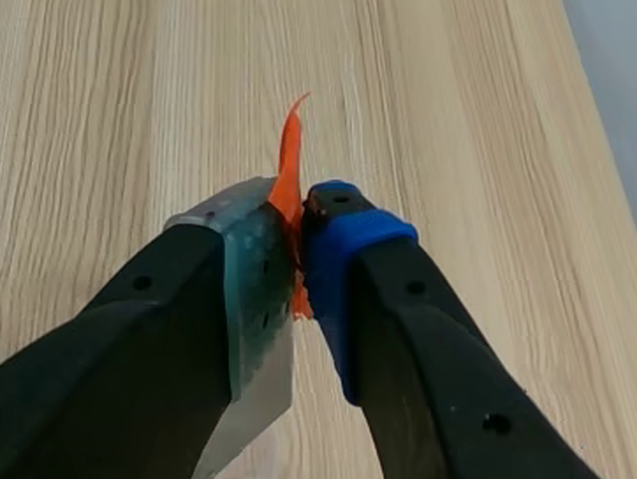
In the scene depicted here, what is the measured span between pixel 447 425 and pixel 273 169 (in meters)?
0.409

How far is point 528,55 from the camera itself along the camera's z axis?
0.602 m

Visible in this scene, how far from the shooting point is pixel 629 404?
19.05 inches

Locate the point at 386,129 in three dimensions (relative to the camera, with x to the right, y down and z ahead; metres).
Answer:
(0.051, -0.083, 0.514)

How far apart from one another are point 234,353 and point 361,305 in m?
0.024

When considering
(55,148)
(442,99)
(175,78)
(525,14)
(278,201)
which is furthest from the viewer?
(525,14)

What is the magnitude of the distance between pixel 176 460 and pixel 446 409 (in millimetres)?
44

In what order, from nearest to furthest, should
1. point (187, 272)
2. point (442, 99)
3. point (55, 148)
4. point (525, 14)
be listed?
1. point (187, 272)
2. point (55, 148)
3. point (442, 99)
4. point (525, 14)

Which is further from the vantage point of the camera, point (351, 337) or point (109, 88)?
point (109, 88)

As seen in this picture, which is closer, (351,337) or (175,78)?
(351,337)

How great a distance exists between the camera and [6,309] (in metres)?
0.380

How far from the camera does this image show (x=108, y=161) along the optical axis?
43.4 centimetres

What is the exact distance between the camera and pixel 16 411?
0.067m

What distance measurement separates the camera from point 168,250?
9.9cm

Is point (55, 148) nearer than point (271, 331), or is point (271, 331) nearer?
point (271, 331)

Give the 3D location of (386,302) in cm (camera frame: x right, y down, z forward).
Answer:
(0.9, 0.8, 8.9)

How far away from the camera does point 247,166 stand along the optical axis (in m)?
0.463

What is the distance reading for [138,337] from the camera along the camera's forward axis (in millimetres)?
81

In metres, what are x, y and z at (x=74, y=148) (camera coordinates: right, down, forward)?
(-0.149, -0.056, 0.430)

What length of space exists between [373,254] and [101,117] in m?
0.383

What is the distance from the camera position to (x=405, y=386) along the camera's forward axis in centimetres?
7.9

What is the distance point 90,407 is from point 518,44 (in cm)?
59.9

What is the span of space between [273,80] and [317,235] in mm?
402
